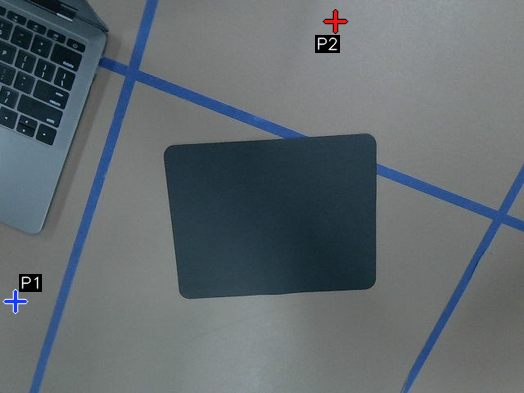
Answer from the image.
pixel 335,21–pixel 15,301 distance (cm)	43.7
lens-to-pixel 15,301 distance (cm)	40.8
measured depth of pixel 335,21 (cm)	34.7
